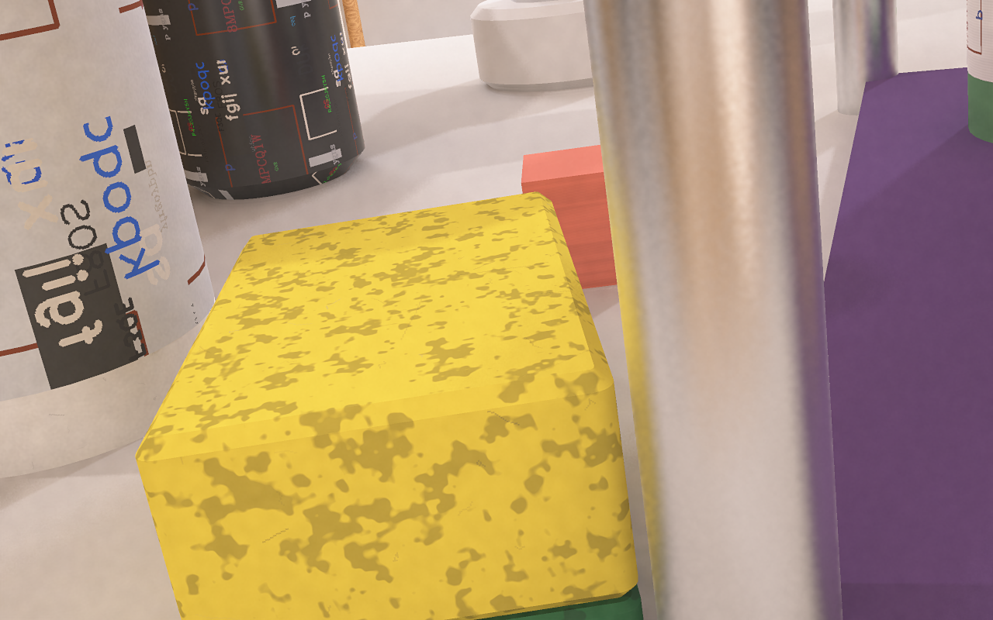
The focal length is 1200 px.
Operator: I need to know if the sponge at (397, 430) is closer than 20 centimeters to the camera.
Robot: Yes.
Operator: Compute the depth of the surface at (145, 39) in camera coordinates.
Robot: Roughly 22.9 centimeters.
Operator: So how far is the sponge at (397, 430) from the surface at (887, 196)?
Robot: Roughly 16.7 centimeters.
Operator: What distance is the surface at (462, 552) from the camera at?
Robot: Roughly 14.1 centimeters.
